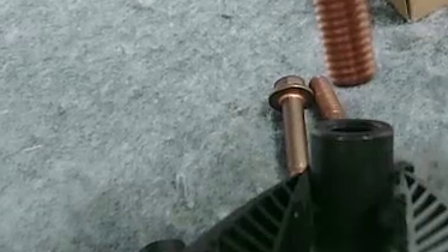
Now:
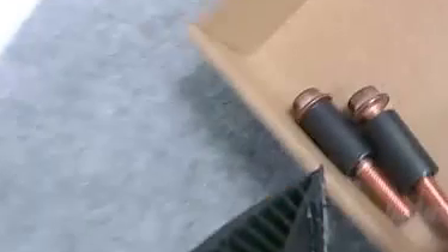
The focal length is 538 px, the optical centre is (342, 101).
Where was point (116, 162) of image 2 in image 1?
out of view
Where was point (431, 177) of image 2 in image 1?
out of view
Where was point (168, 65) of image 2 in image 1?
out of view
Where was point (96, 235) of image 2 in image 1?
out of view
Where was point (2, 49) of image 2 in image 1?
out of view
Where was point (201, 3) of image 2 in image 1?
out of view
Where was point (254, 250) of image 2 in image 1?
on the gripper
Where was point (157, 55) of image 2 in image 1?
out of view
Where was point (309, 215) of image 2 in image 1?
on the gripper
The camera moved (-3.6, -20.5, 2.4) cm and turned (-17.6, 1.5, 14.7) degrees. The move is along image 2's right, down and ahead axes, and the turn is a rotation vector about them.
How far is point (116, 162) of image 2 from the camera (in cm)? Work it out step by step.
In image 1: out of view, so can't triangulate
Estimated depth ≈ 29.0 cm
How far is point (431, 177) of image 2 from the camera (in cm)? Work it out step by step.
In image 1: out of view, so can't triangulate
Estimated depth ≈ 23.0 cm
